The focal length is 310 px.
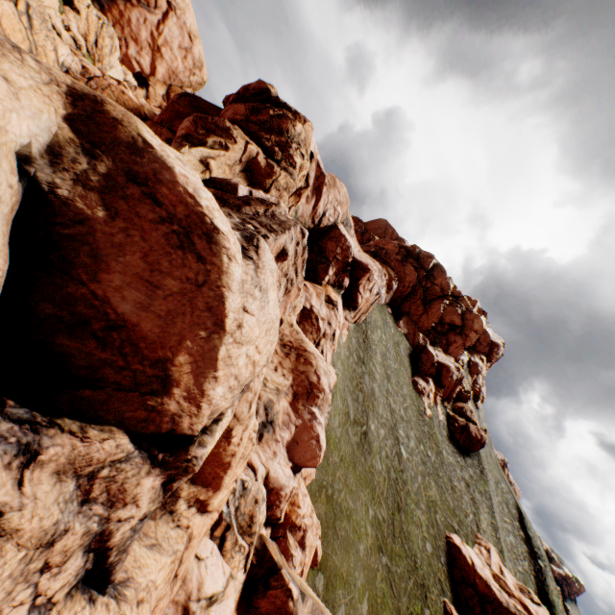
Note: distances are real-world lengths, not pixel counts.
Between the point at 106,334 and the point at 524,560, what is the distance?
78.7m

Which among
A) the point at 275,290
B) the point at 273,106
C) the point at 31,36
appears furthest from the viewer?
the point at 31,36

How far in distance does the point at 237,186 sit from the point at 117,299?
8.51 metres

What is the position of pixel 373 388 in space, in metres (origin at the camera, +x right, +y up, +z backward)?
(6.95, -8.57, -32.47)

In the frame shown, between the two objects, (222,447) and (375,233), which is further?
(375,233)

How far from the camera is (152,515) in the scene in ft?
18.6

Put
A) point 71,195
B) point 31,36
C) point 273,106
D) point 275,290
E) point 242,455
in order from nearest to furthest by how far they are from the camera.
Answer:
point 71,195
point 275,290
point 242,455
point 273,106
point 31,36

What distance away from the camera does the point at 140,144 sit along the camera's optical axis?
3939 mm

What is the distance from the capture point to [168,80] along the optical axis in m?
58.6

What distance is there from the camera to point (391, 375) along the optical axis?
1535 inches

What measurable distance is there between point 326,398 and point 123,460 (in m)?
14.3

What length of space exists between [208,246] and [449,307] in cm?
6456

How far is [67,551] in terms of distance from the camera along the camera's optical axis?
9.96 feet

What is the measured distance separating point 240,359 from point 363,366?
28764 millimetres

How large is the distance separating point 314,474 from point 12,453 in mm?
20004

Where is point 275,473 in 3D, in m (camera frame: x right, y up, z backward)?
(-1.42, -7.29, -13.53)

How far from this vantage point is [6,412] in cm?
302

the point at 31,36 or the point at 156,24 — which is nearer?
the point at 31,36

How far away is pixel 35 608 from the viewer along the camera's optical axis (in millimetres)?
2855

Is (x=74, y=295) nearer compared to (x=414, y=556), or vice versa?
(x=74, y=295)

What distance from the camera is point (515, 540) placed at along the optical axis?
56.1 metres

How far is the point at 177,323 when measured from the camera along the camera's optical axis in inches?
154

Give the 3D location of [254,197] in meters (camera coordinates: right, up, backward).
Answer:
(-2.05, 4.23, -11.81)
